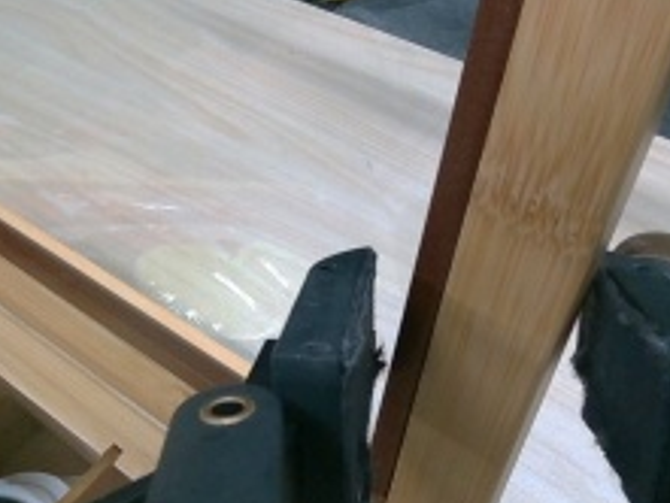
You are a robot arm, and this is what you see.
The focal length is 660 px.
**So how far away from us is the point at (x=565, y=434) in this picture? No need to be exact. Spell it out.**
nine inches

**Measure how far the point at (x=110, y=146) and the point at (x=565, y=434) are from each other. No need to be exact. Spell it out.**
ten inches

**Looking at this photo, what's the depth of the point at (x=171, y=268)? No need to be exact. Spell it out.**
eleven inches

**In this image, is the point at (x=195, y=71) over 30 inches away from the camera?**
no

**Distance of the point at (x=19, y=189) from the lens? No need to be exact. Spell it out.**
thirteen inches

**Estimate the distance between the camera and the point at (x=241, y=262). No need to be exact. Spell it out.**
eleven inches

